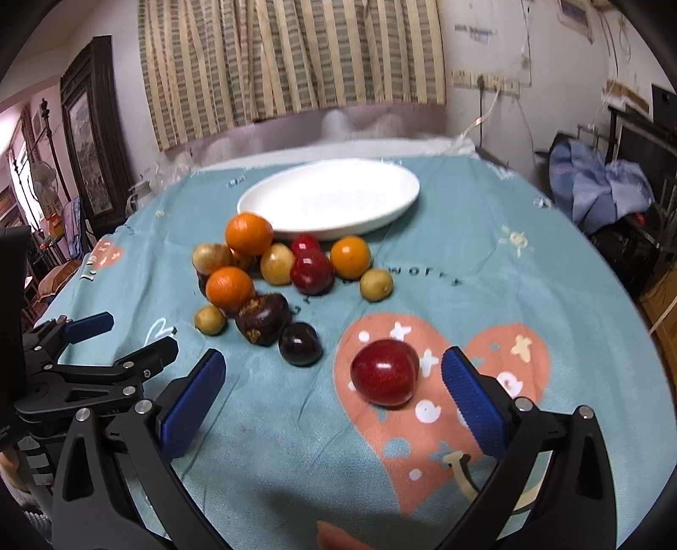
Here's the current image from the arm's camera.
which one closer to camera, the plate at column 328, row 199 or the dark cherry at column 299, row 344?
the dark cherry
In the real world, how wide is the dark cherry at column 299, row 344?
28 millimeters
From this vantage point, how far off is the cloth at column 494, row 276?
202 millimeters
